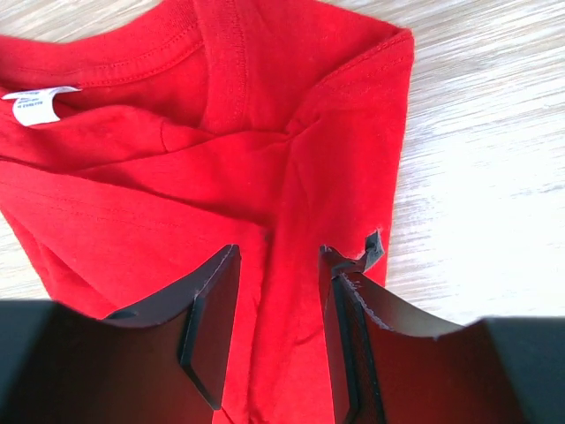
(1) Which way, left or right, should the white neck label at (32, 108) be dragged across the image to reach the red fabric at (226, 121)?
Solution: Right.
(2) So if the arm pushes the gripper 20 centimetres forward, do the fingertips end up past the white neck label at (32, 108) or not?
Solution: Yes.
